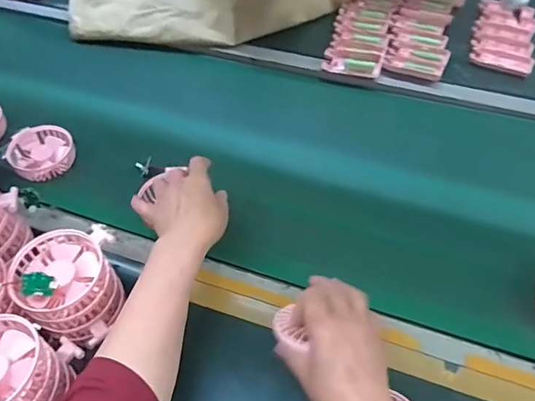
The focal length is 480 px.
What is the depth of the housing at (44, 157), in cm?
69.6
